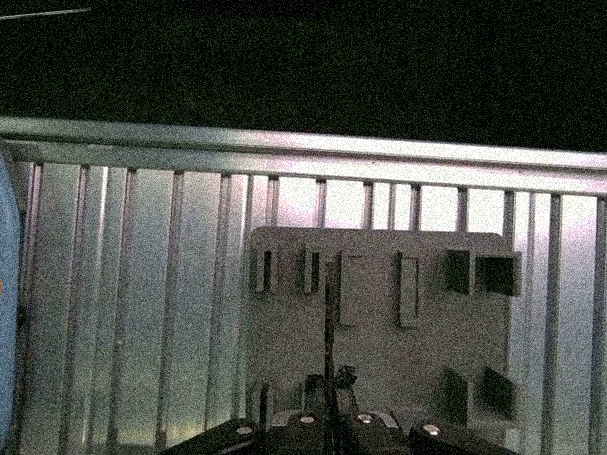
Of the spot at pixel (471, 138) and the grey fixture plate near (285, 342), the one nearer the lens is the grey fixture plate near (285, 342).
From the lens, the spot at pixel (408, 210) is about 31.3 centimetres away.
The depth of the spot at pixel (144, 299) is 30.9 centimetres.
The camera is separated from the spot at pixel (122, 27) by 111.2 centimetres.
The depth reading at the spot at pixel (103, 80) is 110.5 centimetres.
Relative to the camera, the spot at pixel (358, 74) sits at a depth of 111.4 centimetres.
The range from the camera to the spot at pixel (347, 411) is 12.9 centimetres.
